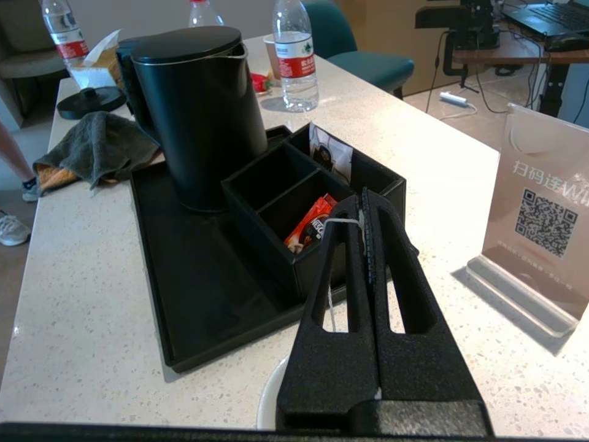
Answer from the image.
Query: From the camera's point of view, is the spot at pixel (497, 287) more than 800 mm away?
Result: nope
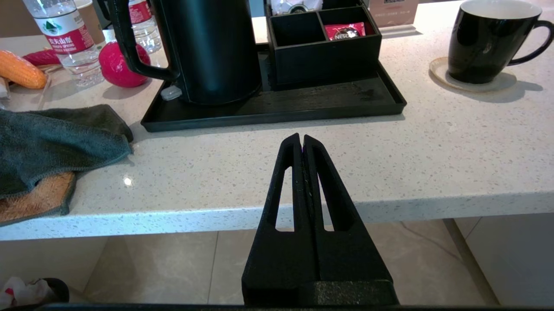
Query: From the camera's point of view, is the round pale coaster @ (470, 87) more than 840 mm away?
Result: nope
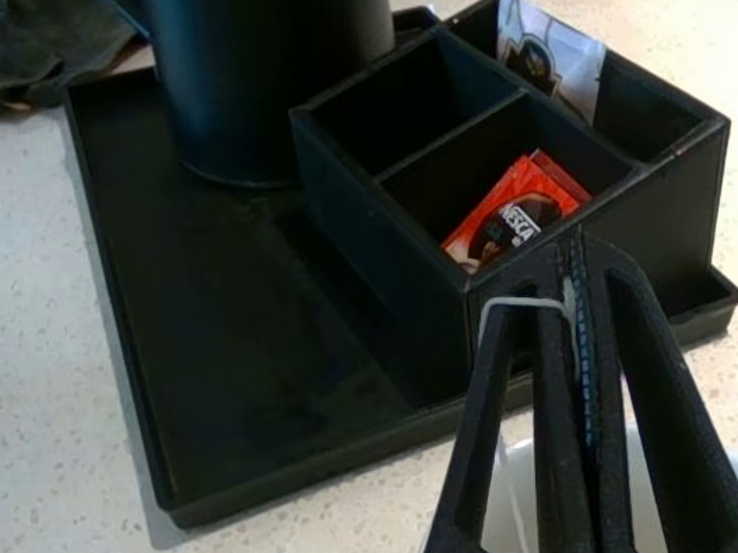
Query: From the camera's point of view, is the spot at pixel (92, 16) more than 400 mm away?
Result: yep
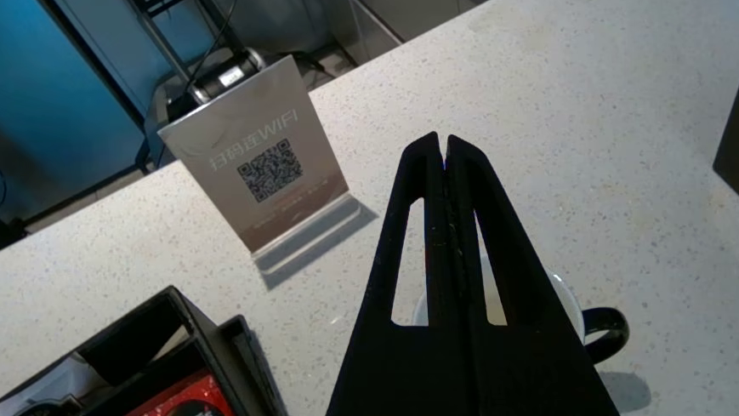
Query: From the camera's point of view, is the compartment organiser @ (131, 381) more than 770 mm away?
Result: nope
